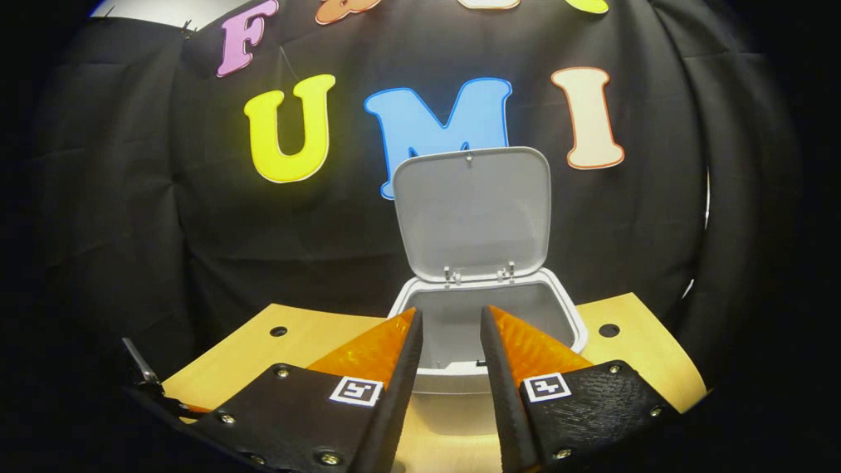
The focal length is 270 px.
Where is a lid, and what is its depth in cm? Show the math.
Location: (470, 193)
Edge pixels: (399, 220), (549, 209)
Apparent span = √((549 - 399)² + (220 - 209)²) = 150 px
True span ≈ 19.0 cm
Depth = focal length × true span / apparent span = 270 × 19.0 / 150 = 34.2 cm
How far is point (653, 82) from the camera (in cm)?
50.5
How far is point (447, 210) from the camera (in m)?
0.324
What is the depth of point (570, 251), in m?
0.630
